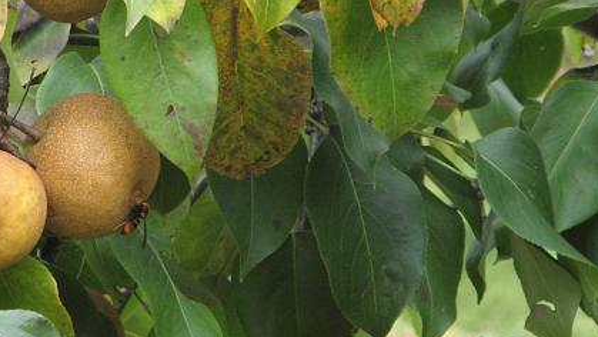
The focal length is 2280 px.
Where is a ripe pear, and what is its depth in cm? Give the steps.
Location: (93, 166)
Edge pixels: (84, 94), (100, 236)
Apparent size = sqrt((100 - 84)**2 + (236 - 94)**2) = 143 px
Actual size ~ 6.4 cm
Distance from the camera = focal length * actual size / apparent size = 2280 * 6.4 / 143 = 102.0 cm
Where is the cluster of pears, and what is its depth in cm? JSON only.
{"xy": [13, 187], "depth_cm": 98.0}
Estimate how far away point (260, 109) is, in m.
1.090
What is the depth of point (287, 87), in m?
1.083
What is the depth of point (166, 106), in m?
0.990
